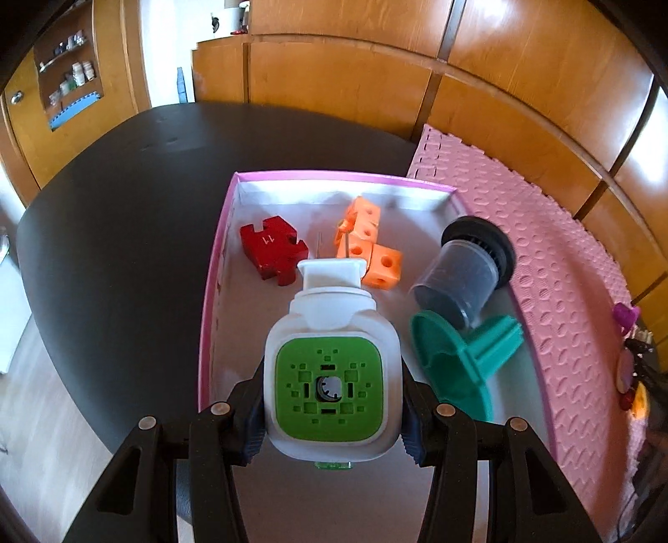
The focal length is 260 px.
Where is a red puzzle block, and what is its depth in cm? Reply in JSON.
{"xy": [274, 251], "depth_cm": 15.1}
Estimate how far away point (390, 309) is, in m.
0.156
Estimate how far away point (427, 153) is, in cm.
29.2
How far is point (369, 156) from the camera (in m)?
0.319
